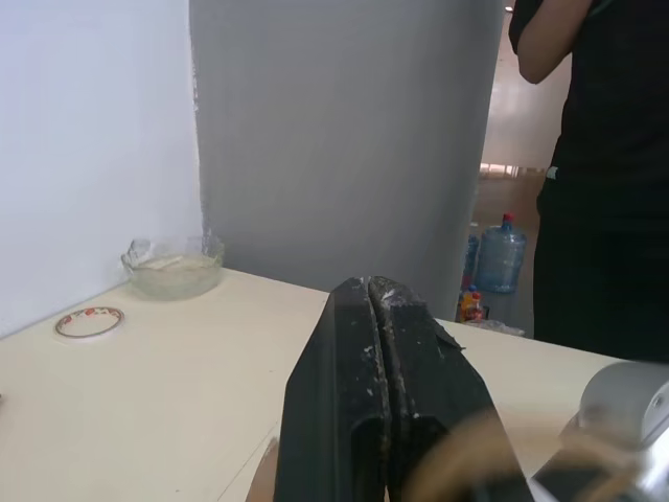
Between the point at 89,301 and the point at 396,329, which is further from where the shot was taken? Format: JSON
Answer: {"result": "point at 89,301"}
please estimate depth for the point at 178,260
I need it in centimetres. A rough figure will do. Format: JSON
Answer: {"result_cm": 75}
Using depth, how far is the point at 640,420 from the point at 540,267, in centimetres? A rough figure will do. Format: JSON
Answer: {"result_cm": 68}
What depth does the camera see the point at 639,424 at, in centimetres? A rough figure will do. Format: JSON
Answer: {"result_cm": 20}
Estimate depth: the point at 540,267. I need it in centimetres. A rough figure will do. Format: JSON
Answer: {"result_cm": 83}
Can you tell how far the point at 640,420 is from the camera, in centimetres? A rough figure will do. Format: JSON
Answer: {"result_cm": 20}
